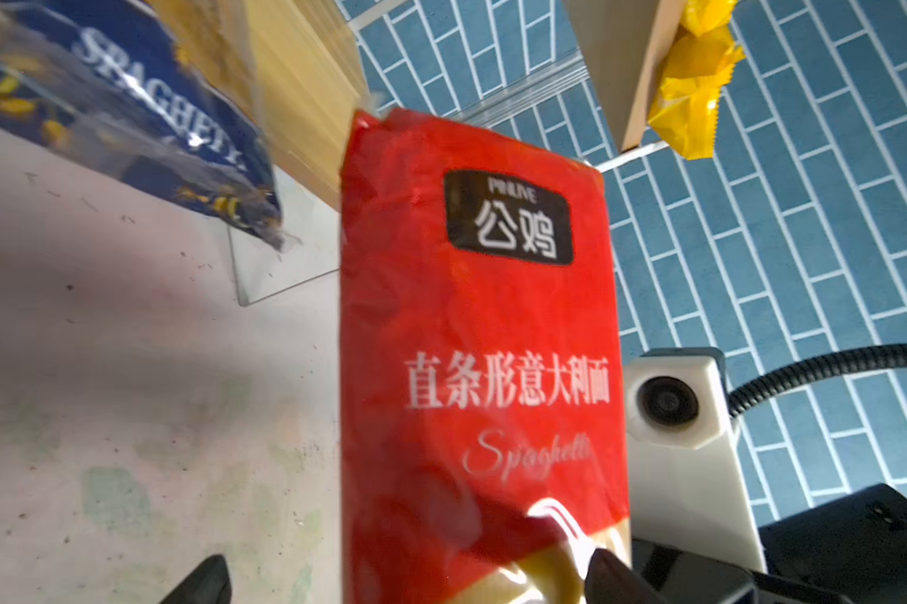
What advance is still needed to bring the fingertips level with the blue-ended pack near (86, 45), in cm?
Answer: 3.2 cm
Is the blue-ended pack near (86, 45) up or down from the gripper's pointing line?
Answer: up
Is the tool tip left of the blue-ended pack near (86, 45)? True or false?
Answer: false
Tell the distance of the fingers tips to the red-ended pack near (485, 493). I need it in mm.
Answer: 27 mm
